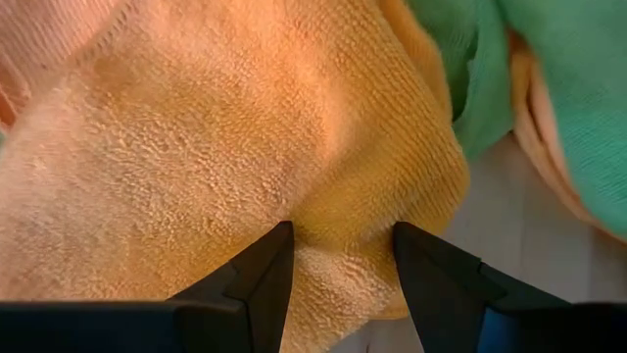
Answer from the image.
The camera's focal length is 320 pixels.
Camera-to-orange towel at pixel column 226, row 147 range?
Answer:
97mm.
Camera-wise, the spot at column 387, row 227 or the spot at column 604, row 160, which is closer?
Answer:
The spot at column 387, row 227.
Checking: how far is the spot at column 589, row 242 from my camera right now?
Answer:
184mm.
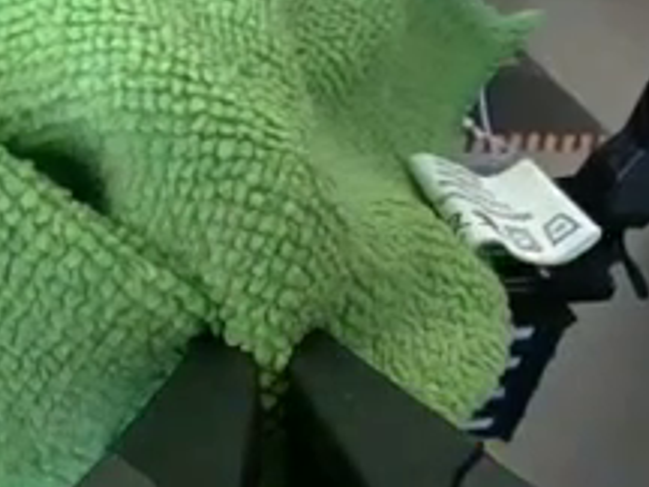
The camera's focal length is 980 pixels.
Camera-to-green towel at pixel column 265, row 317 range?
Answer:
99mm.
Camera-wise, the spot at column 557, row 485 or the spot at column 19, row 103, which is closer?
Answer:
The spot at column 19, row 103.
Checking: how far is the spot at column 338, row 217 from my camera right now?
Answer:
104mm.
